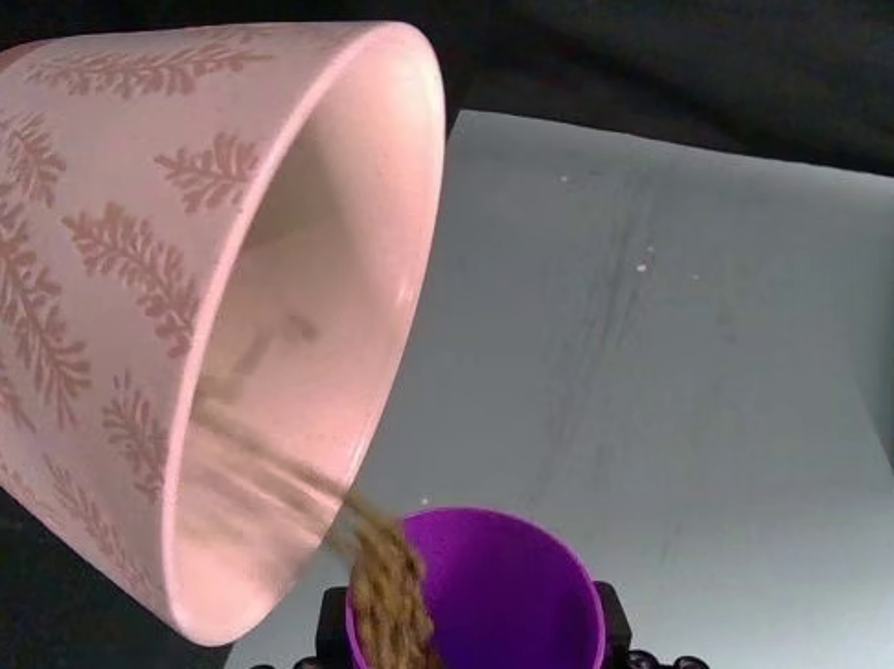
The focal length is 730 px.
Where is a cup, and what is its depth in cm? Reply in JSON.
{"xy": [151, 243], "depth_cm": 10.4}
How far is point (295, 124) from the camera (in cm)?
10.6
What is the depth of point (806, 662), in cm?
65.1
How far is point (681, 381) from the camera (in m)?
0.753
